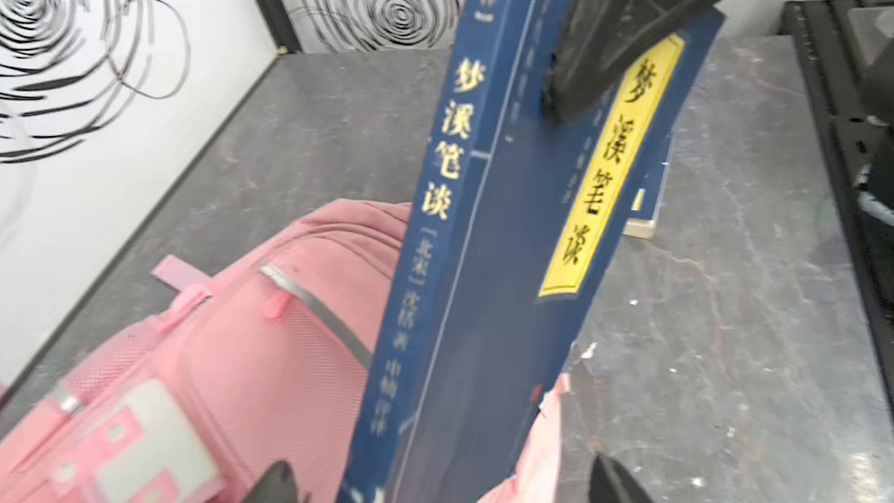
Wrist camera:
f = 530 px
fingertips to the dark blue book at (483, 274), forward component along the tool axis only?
The dark blue book at (483, 274) is 3.3 cm ahead.
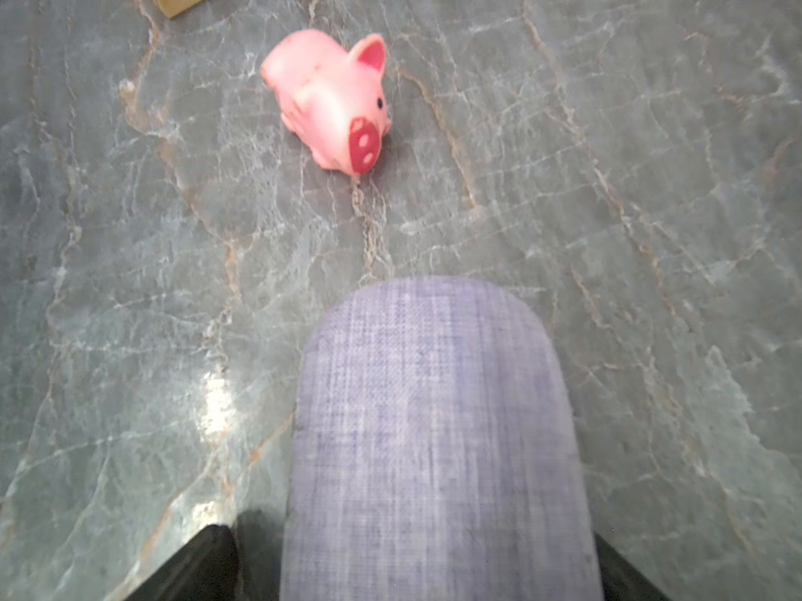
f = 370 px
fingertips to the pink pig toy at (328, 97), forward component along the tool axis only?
The pink pig toy at (328, 97) is 6.0 cm ahead.
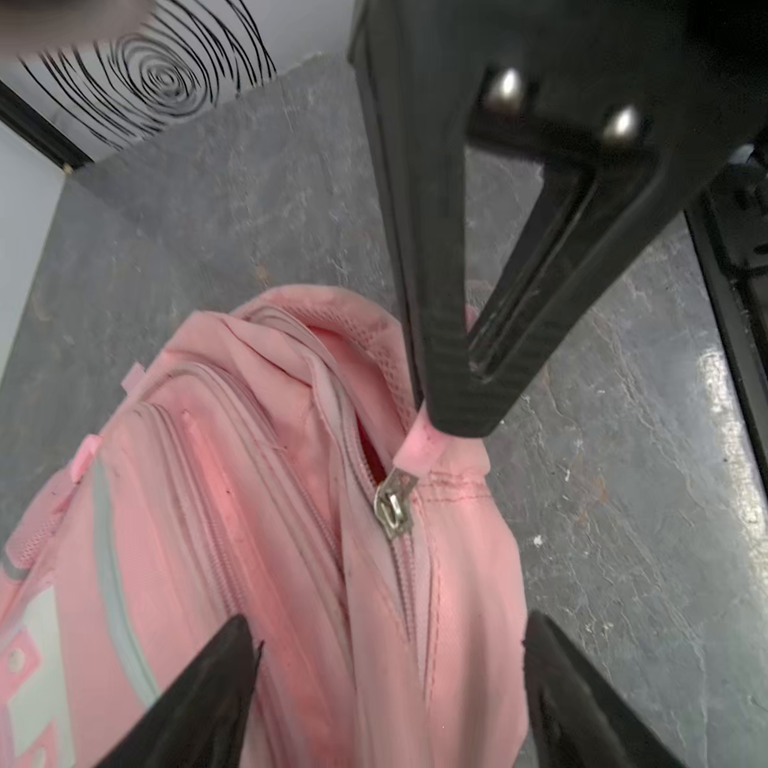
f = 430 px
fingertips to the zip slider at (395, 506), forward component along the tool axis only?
The zip slider at (395, 506) is 3.4 cm ahead.
